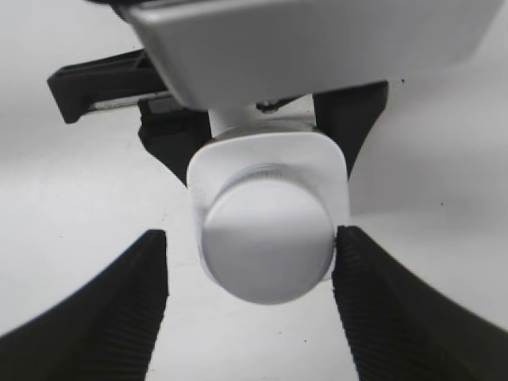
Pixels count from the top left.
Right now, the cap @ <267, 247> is 1.8 centimeters from the gripper tips.
